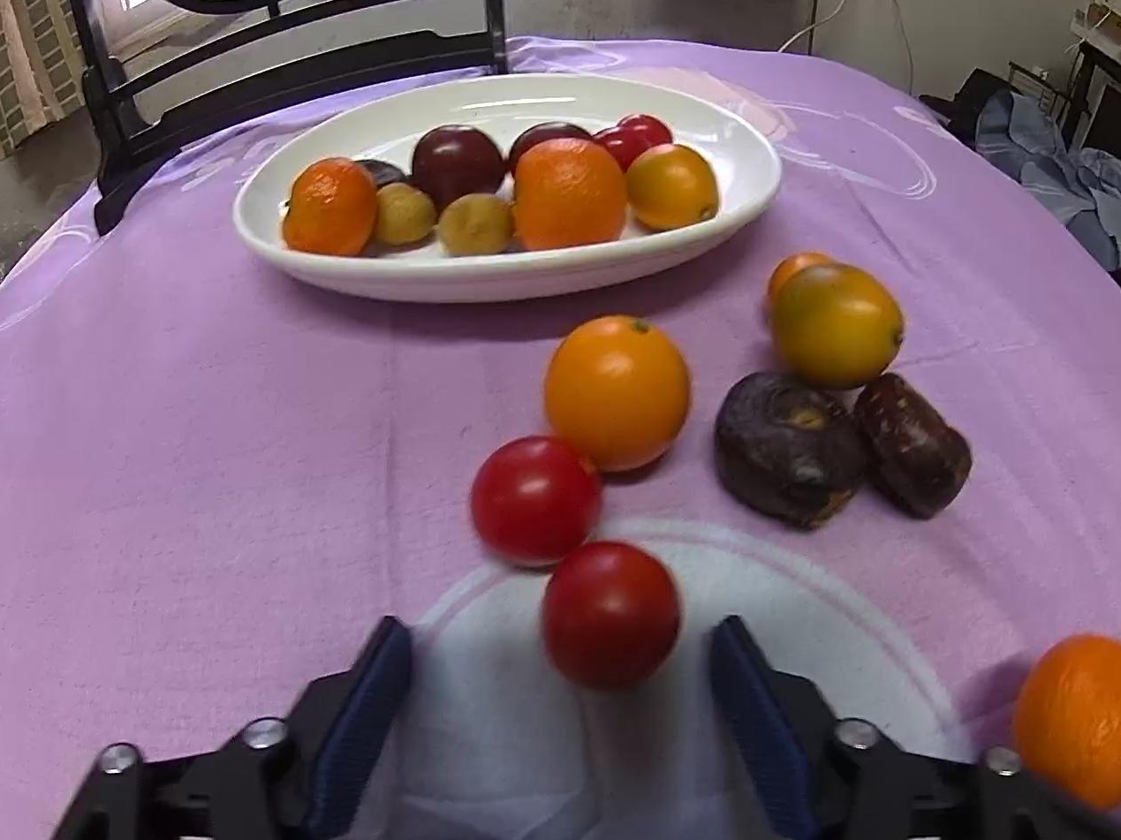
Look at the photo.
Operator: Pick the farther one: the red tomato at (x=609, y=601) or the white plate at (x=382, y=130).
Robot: The white plate, it's more distant.
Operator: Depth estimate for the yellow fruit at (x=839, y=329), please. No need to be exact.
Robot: About 125 millimeters from the camera.
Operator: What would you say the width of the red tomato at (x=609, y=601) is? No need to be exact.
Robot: 28 millimeters, roughly.
